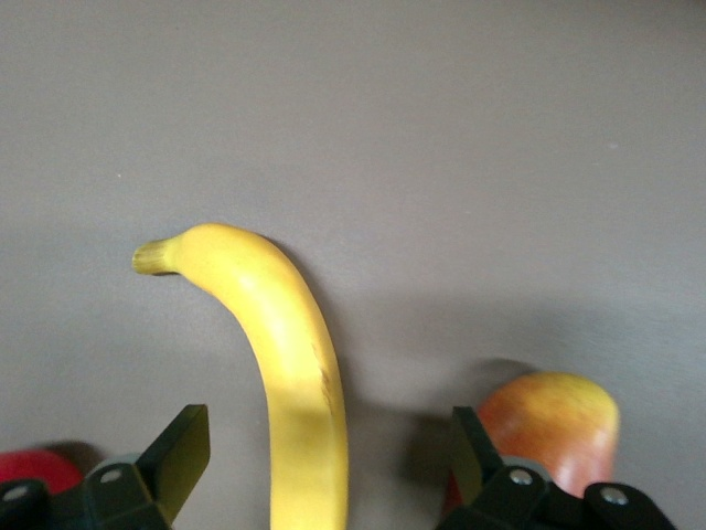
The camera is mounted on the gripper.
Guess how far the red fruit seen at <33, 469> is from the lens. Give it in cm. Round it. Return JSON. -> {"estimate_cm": 20}
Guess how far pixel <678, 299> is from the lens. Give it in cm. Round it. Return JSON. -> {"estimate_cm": 21}
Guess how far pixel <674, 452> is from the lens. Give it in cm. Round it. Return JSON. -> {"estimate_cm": 21}
